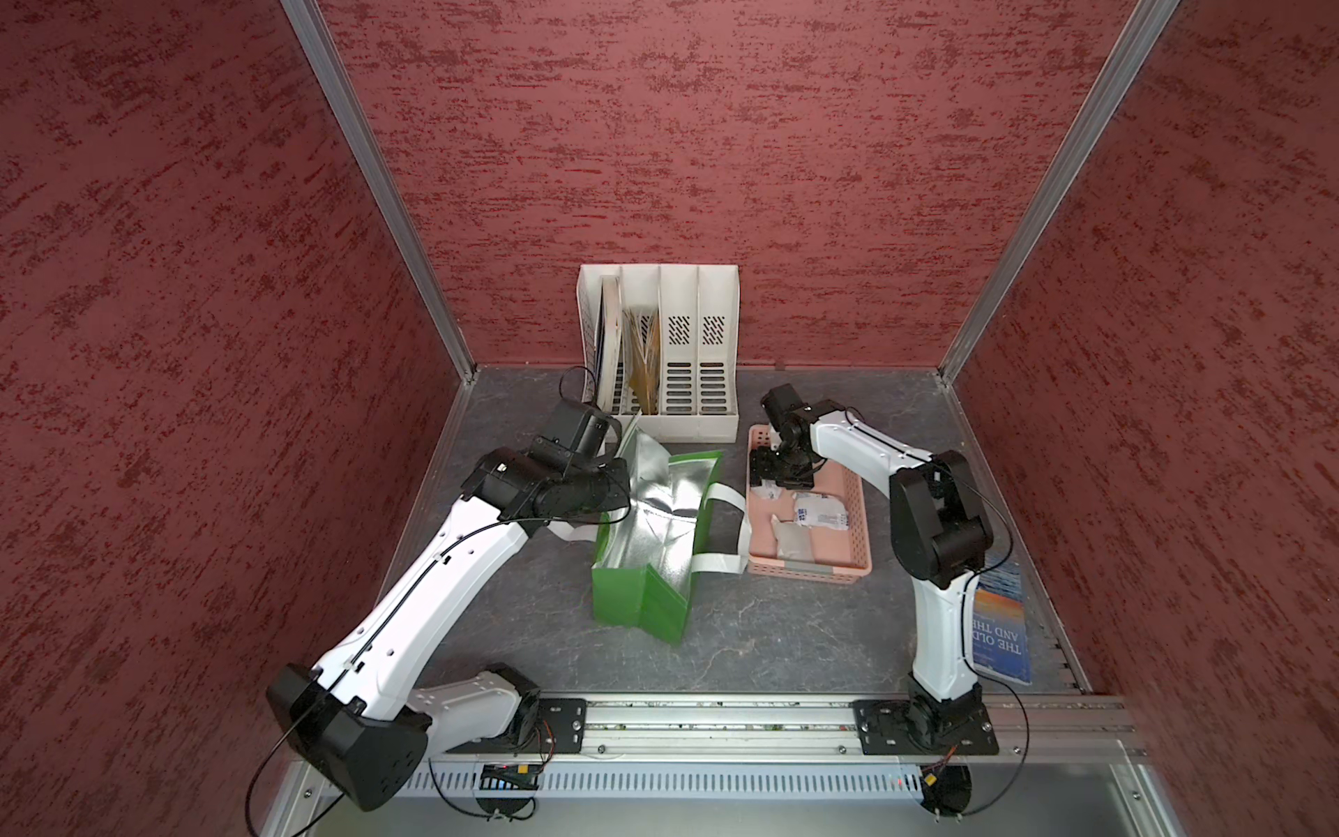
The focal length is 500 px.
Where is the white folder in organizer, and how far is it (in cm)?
(610, 351), 100.0 cm
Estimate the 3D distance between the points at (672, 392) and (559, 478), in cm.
69.3
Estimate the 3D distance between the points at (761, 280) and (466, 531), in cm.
81.9
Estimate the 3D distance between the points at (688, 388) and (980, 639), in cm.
73.9
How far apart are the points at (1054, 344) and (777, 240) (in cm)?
54.4
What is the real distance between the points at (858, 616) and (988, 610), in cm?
22.3
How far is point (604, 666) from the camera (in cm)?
81.3
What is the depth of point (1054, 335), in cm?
92.4
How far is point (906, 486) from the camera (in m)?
0.550
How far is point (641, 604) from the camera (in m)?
0.767
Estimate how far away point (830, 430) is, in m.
0.698
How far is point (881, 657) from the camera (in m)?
0.826
